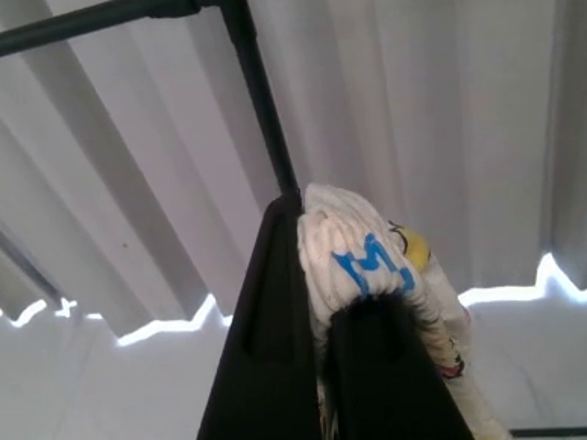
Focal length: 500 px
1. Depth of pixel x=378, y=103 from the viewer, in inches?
Pixel x=378, y=103 sits about 40 inches away.
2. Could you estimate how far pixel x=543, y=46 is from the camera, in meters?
That's 0.91 meters.
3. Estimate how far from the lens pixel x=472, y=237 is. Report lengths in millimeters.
Roughly 1252 millimeters from the viewpoint.
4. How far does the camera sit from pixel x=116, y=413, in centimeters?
Estimated at 138 centimeters.
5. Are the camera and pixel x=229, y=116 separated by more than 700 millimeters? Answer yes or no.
Yes.
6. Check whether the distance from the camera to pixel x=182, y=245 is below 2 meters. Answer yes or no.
Yes.
